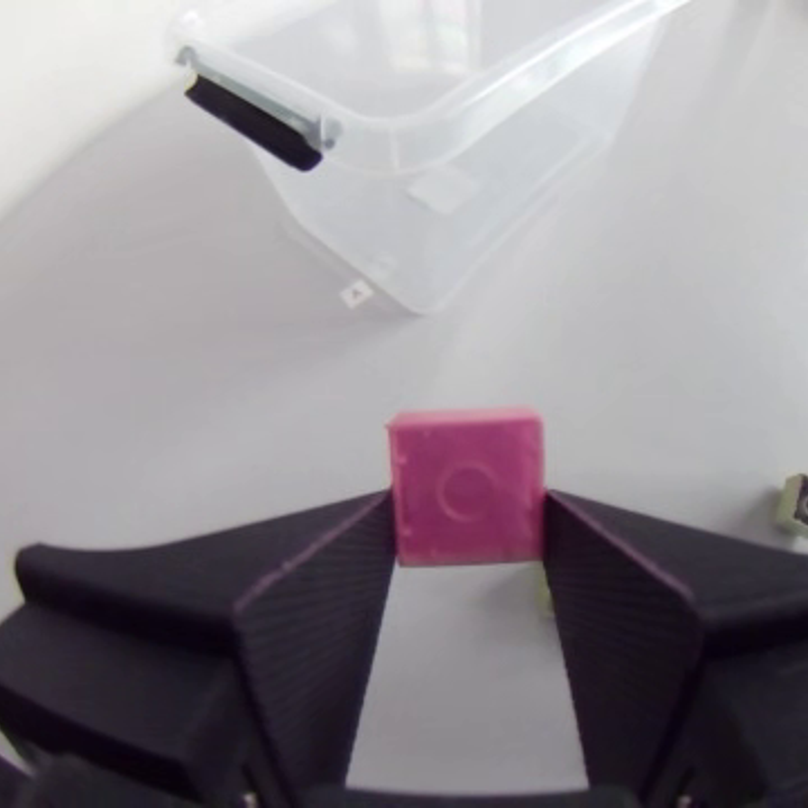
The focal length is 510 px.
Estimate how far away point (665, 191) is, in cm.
36.2
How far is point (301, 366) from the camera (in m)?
0.305
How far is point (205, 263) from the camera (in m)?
0.335
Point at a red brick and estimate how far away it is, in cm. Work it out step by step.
Pixel: (470, 485)
Edge pixels: (390, 490), (543, 485)
Size in pixels = √((543 - 390)² + (490 - 485)²) = 153 px
True size ≈ 3.1 cm
Depth = focal length · true size / size in pixels = 510 · 3.1 / 153 = 10.3 cm
